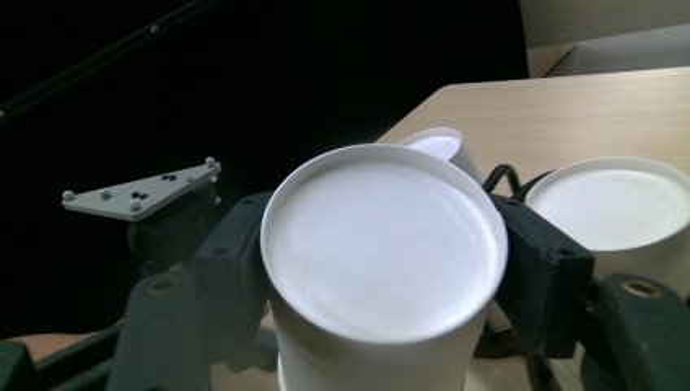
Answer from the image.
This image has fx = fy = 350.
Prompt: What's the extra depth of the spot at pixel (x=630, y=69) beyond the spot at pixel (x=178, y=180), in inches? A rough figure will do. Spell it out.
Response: fifty-two inches

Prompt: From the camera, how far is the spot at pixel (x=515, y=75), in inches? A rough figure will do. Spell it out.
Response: fifty-two inches

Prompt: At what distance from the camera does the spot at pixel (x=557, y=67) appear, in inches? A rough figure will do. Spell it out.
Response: seventy-five inches

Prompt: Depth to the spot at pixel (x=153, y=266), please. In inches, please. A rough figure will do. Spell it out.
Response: eight inches

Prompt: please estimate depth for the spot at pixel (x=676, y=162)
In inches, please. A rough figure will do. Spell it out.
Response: twelve inches

